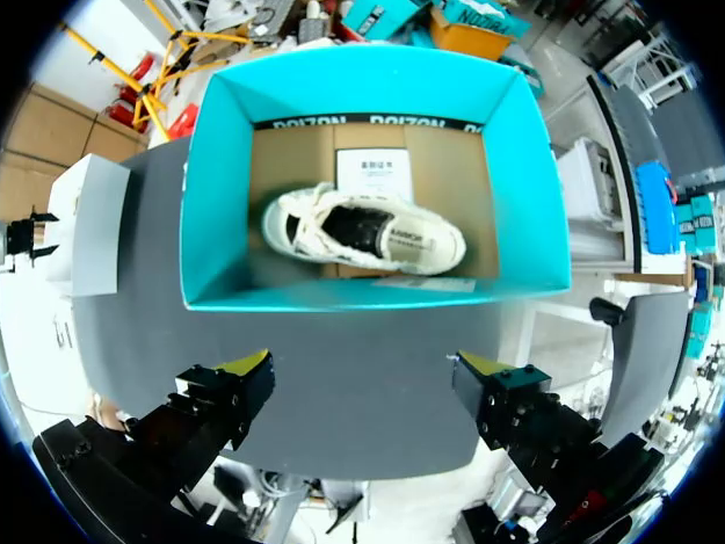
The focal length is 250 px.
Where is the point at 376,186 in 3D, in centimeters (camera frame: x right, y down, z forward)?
(2.0, -12.5, 34.3)

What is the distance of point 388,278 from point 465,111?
0.928 ft

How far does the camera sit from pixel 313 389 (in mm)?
352

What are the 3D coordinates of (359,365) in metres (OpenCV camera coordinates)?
(-0.006, 0.141, 0.351)

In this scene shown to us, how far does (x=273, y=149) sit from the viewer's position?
1.111ft

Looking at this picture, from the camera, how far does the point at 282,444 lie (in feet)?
1.163

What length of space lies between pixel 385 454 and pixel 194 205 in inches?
18.79

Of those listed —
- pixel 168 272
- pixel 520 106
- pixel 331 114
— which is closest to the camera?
pixel 520 106

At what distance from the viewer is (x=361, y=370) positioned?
13.83 inches

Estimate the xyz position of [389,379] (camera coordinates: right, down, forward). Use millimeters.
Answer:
(41, 166, 352)

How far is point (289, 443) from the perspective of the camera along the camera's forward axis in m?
0.354

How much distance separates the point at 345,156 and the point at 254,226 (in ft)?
0.566

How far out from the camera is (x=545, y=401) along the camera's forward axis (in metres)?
0.058

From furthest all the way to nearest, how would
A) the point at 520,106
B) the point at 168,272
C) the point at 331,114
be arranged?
the point at 168,272 → the point at 331,114 → the point at 520,106

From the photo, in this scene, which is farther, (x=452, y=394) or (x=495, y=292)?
(x=452, y=394)

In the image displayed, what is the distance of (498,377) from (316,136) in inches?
15.16

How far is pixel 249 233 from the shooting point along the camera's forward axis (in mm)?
341

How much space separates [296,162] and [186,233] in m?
0.207

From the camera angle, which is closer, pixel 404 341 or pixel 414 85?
pixel 414 85

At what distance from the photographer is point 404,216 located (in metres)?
0.284

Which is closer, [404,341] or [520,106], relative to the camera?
[520,106]

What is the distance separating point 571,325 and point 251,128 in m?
0.695

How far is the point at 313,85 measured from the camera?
250 millimetres
